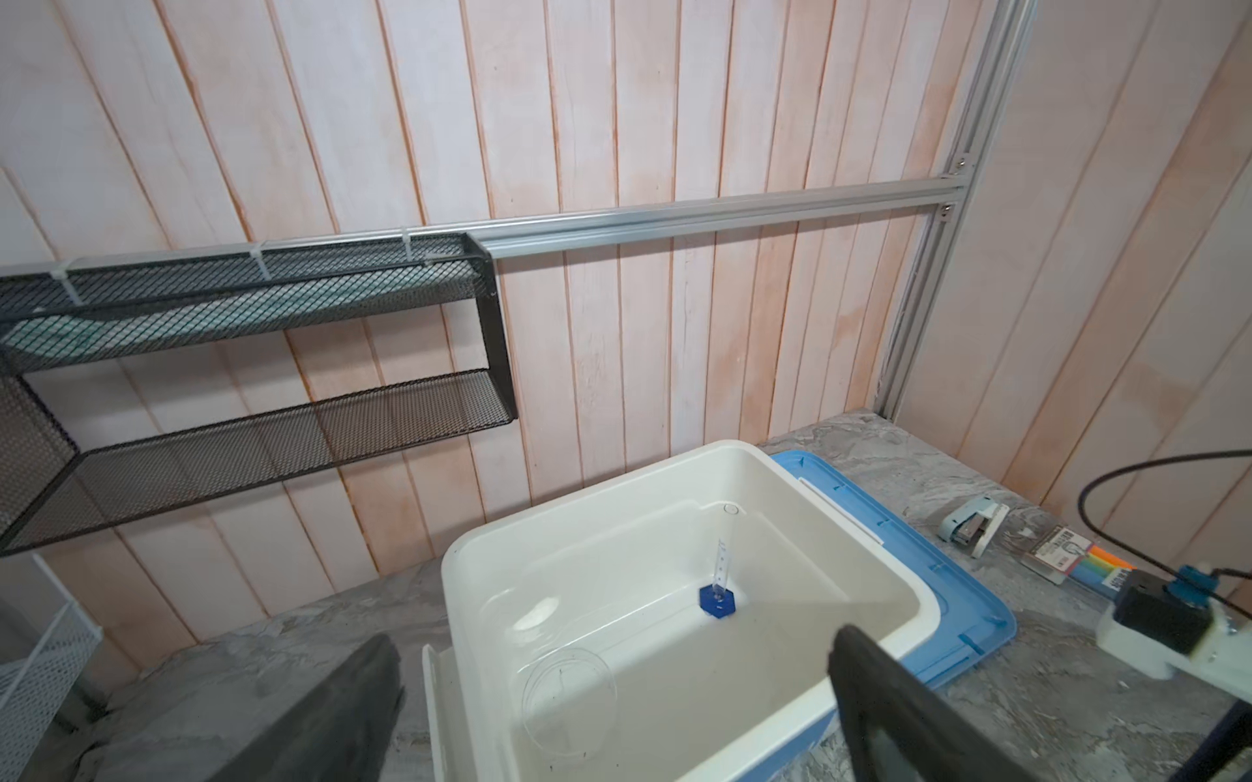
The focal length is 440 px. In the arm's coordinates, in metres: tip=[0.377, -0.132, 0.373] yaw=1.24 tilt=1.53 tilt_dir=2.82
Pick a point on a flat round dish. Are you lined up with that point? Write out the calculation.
Flat round dish: pixel (568, 702)
Going straight down, the gripper lands: below the image
Offset right in the image ≈ -0.056 m
Offset up in the image ≈ 0.185 m
Image right, in the arm's axes = (cos(yaw), sin(yaw)) = (cos(1.24), sin(1.24)) = (0.325, 0.946)
Image up, in the arm's axes = (-sin(yaw), cos(yaw)) = (-0.946, 0.325)
Move = offset right · image right + offset up · image up = -0.056 · (0.325, 0.946) + 0.185 · (-0.946, 0.325) = (-0.193, 0.007) m
Target = tip + move = (0.377, -0.132) + (-0.193, 0.007) = (0.184, -0.125) m
Distance to move = √((-0.193)² + 0.007²) = 0.193 m
Lined up (within 0.02 m)? 0.193 ≥ 0.02, so no
